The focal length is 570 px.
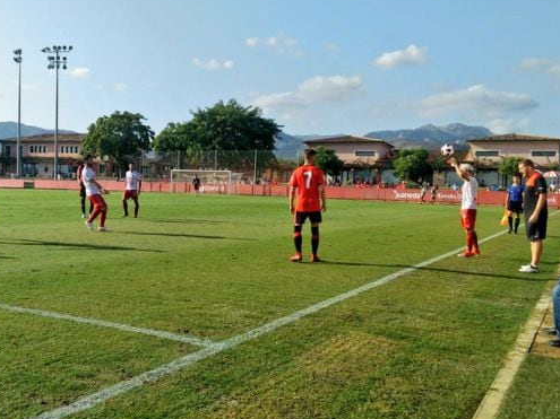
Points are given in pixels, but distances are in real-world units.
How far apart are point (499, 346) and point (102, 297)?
13.6ft

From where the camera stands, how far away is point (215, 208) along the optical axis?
84.1 ft

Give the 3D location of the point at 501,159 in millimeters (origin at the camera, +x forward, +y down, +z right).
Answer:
(75106, -6287, 27819)

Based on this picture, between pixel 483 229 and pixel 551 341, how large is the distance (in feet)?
46.5

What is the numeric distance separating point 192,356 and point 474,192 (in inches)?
352

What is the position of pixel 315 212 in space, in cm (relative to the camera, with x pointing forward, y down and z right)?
(995, 6, 59)

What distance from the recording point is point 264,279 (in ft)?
26.5

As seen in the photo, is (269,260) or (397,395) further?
(269,260)

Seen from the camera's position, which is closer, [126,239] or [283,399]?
[283,399]

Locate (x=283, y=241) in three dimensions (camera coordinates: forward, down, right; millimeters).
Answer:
(13314, 737, 67)

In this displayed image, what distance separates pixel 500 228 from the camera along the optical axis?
64.5 feet

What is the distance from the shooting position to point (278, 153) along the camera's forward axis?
51.8 meters

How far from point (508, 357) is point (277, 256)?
5.93m

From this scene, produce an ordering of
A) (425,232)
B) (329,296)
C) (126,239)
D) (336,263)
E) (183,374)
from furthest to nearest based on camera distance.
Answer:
1. (425,232)
2. (126,239)
3. (336,263)
4. (329,296)
5. (183,374)

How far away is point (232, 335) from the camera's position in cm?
508

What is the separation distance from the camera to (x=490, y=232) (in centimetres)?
1827

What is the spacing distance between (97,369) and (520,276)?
752 cm

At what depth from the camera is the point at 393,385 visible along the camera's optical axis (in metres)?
4.11

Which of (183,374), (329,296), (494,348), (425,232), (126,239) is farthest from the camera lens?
(425,232)

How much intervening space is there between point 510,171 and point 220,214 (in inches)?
2054

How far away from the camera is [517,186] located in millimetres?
18761

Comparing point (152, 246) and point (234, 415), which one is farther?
point (152, 246)

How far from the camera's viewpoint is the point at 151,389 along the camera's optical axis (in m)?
3.74
